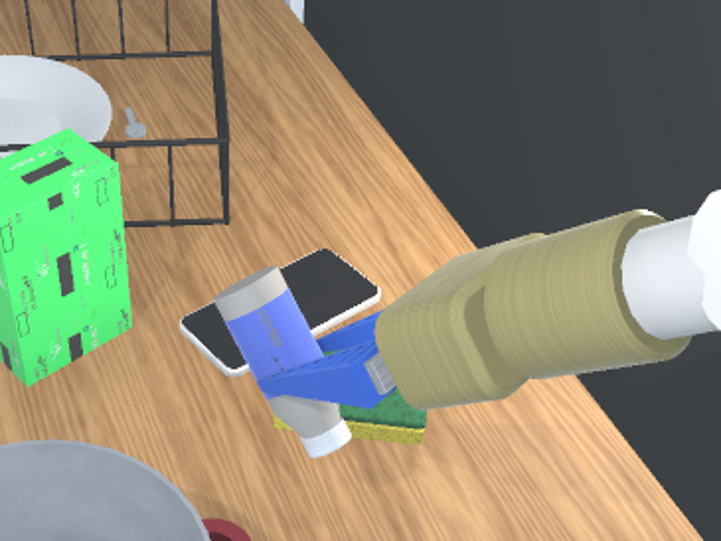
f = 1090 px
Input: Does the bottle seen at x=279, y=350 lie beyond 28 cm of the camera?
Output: yes
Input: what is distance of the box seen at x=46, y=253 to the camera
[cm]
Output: 75.4 cm
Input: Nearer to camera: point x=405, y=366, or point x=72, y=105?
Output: point x=405, y=366
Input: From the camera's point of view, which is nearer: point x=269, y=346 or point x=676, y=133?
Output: point x=269, y=346
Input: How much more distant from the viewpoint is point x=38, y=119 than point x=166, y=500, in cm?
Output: 45.8 cm
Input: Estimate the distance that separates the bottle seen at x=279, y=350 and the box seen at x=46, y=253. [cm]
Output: 20.5 cm
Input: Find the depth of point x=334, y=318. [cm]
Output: 88.4 cm
